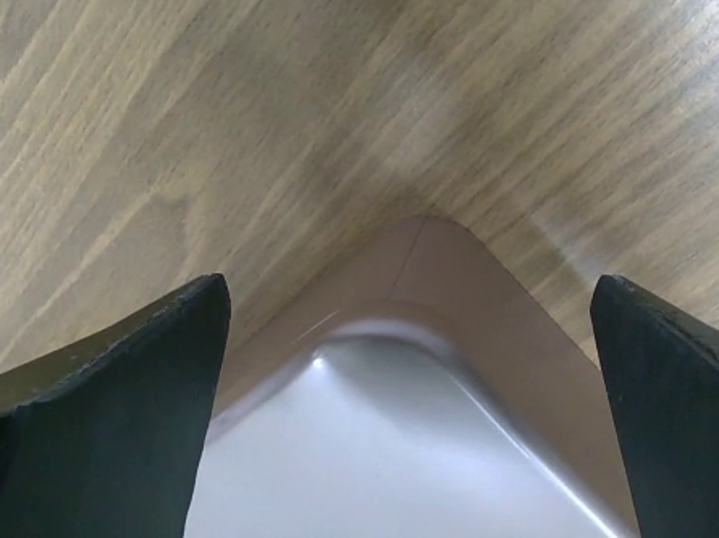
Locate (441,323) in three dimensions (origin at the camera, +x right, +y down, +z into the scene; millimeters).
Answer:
(19, 13, 147)

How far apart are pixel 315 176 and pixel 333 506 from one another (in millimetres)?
98

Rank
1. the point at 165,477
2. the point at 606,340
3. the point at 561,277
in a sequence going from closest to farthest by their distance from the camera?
the point at 165,477
the point at 606,340
the point at 561,277

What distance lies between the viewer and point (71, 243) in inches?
9.24

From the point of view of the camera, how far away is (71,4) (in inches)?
7.97

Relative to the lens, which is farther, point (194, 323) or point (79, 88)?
point (79, 88)

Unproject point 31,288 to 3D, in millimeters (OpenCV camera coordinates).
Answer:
(-123, 8, 247)

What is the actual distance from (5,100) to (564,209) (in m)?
0.19

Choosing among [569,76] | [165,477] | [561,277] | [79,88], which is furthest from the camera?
[79,88]

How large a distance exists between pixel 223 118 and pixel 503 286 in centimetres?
10.1

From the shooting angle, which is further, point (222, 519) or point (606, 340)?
point (222, 519)

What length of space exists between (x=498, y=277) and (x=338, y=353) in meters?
0.06

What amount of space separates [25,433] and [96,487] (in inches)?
0.75

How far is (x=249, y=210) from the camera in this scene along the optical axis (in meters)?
0.21

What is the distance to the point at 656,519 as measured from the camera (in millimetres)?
114

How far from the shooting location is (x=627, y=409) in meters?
0.13

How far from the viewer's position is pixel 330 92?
19.0 centimetres

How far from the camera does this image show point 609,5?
16.2cm

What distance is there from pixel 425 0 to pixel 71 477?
14.5cm

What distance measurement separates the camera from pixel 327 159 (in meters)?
0.20

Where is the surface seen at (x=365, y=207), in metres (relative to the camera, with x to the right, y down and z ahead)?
(0.002, -0.019, 0.199)

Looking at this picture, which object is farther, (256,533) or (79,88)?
(79,88)

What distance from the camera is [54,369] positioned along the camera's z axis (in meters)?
0.09
